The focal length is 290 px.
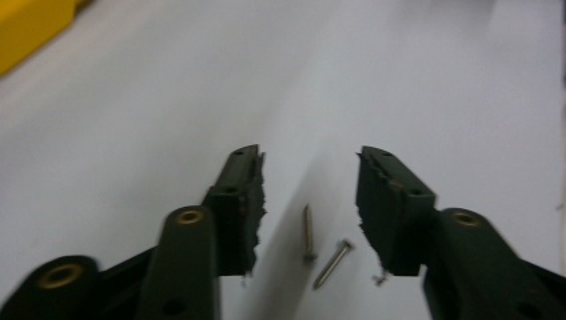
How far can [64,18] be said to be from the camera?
167mm

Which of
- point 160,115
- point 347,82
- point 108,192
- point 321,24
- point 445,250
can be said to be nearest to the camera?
point 445,250

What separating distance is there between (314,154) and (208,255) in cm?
10.3

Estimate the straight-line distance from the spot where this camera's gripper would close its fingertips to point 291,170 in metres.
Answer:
0.04

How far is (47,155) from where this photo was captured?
0.14m

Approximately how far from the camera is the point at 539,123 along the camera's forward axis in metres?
0.18

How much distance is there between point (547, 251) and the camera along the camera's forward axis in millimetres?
144

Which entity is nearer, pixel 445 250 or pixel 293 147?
pixel 445 250

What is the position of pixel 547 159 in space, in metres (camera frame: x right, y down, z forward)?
(0.156, -0.001, 0.169)

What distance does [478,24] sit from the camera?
21.6cm

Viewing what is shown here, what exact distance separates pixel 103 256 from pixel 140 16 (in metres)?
0.15

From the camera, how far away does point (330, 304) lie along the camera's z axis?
12.3 centimetres

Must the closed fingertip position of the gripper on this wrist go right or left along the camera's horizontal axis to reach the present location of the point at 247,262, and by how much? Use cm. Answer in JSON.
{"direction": "left", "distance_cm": 1.9}

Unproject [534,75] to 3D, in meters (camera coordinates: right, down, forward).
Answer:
(0.172, -0.058, 0.197)

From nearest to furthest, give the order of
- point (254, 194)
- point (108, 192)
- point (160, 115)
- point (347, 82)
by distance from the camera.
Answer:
point (254, 194) < point (108, 192) < point (160, 115) < point (347, 82)

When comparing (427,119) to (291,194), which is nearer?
(291,194)

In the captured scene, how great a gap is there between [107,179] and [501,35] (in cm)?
27.5

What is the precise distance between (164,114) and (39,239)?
0.256 ft

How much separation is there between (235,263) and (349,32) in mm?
177

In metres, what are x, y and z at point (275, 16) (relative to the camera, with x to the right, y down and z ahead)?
(-0.005, -0.099, 0.198)

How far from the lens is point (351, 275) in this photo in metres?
0.13

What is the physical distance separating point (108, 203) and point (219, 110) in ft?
0.23

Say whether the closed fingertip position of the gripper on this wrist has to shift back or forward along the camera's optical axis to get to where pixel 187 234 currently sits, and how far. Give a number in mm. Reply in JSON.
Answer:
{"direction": "back", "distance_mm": 48}

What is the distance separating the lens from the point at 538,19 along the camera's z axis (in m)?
0.22

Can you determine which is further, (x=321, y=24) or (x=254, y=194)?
(x=321, y=24)

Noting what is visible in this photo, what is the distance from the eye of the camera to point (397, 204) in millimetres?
72

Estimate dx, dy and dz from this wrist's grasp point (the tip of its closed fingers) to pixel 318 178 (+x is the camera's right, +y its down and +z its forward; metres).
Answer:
(0.008, 0.002, 0.034)
